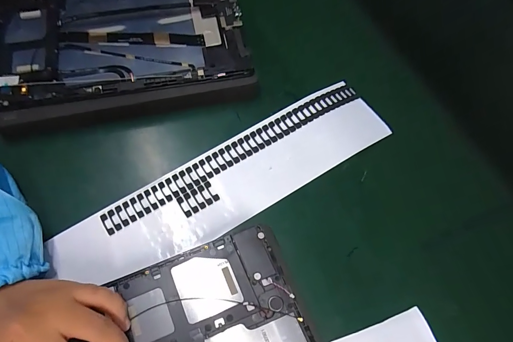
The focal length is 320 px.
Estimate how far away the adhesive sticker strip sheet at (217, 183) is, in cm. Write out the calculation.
Opposite edges: (56, 278), (368, 105)
True size ≈ 32.2 cm
Size in the image = sqrt((368 - 56)^2 + (278 - 105)^2) = 357 px
Depth = focal length * true size / size in the image = 320 * 32.2 / 357 = 28.9 cm
